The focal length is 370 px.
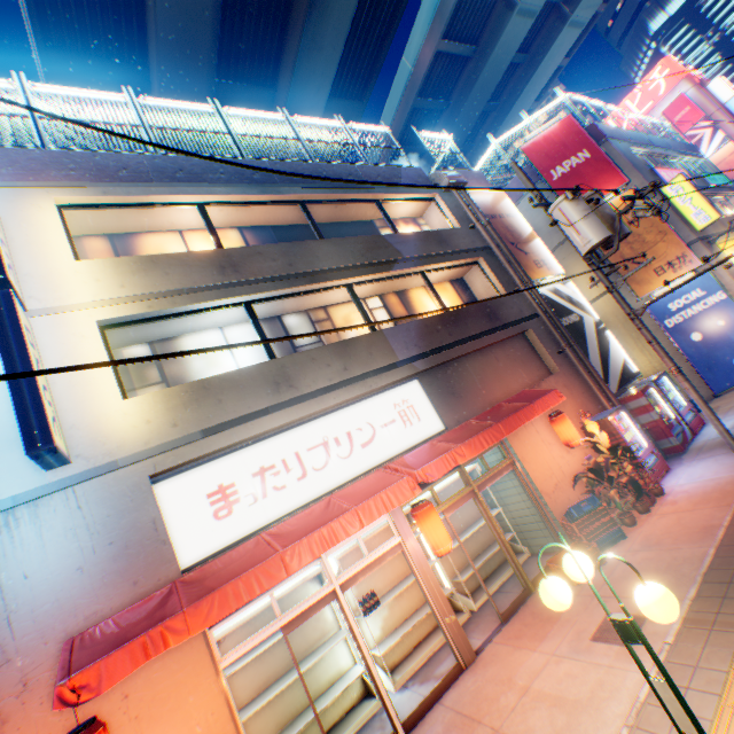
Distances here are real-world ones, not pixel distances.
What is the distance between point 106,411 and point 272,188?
711 cm

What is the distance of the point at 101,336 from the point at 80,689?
5019 millimetres

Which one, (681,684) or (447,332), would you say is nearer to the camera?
(681,684)

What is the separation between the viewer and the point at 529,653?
6.12 metres

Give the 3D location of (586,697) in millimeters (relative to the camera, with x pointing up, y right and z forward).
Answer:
(-4304, 2857, 4773)

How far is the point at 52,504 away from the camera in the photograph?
5199 mm

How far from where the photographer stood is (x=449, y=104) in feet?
89.5

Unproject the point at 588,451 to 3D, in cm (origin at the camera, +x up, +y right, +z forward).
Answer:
(-241, 634, 1048)

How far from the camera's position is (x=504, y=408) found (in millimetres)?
9250

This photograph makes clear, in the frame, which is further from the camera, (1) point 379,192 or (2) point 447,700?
(1) point 379,192

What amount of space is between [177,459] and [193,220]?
636 centimetres

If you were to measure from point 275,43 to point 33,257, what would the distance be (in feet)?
66.6

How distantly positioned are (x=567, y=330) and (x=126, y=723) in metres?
13.6

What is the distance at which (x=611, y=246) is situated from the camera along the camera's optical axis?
1085 centimetres

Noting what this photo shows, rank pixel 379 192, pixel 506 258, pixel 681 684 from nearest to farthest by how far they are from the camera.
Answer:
pixel 681 684 < pixel 379 192 < pixel 506 258

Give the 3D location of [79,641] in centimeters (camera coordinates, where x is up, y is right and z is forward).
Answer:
(-334, -350, 447)

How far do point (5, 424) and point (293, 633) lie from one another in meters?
6.13

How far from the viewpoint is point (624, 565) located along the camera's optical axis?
7059 millimetres

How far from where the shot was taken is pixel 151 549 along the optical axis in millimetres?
5426

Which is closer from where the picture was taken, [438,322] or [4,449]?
[4,449]

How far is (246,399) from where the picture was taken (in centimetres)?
705

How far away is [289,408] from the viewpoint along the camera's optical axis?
289 inches

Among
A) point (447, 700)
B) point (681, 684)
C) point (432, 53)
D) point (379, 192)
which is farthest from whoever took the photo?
point (432, 53)
